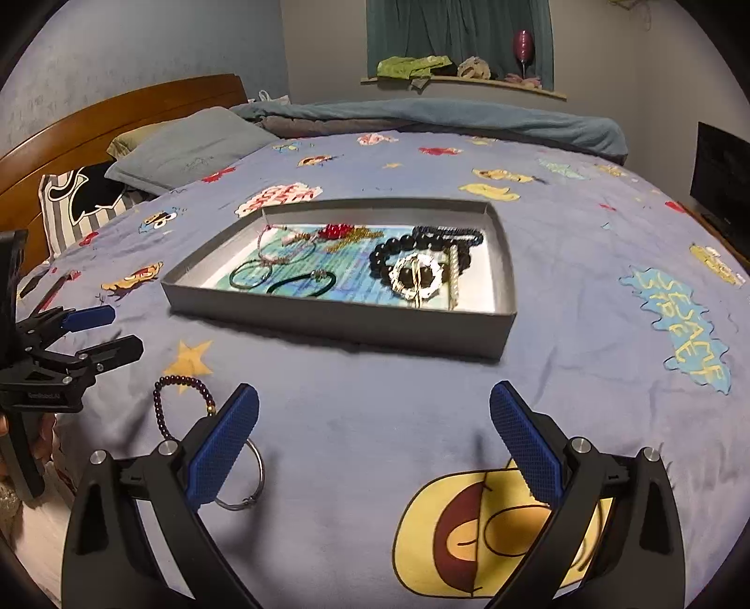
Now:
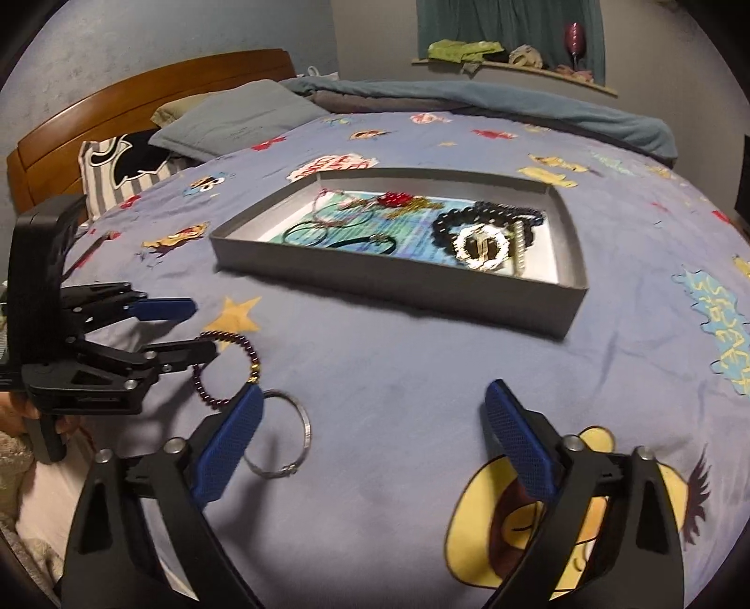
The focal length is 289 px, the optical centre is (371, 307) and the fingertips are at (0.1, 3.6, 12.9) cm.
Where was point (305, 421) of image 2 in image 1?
[258, 457]
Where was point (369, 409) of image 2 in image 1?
[315, 444]
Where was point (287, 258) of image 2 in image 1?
[233, 302]
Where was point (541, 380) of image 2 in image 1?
[474, 406]
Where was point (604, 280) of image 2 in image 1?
[545, 295]
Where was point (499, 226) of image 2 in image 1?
[436, 251]
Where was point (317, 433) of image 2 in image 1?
[270, 467]
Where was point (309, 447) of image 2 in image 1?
[264, 480]
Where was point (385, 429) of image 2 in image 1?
[330, 461]
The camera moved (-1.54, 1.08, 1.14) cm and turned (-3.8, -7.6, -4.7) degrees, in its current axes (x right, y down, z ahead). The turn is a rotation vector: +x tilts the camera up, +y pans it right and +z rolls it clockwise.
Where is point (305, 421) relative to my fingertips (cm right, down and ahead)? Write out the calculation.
Match in image 1: (258, 457)
Lens distortion: too large to triangulate
Depth ~ 13.5 cm
Right of the camera ~ -3.3 cm
Down from the camera ~ 5.7 cm
From the fingertips = (right, down, depth) - fingertips = (-3.3, 5.7, 13.5) - (0.1, 3.6, 12.9) = (-3.4, 2.1, 0.6) cm
If I closed now, would that point be between the fingertips? no
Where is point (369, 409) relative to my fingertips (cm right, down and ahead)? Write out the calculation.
Match in image 1: (315, 444)
Lens distortion: too large to triangulate
Depth ~ 13.2 cm
Right of the camera ~ -0.1 cm
Down from the camera ~ 4.9 cm
From the fingertips = (right, down, depth) - fingertips = (-0.1, 4.9, 13.2) - (0.1, 3.6, 12.9) = (-0.2, 1.3, 0.3) cm
If I closed now, would that point be between the fingertips? maybe
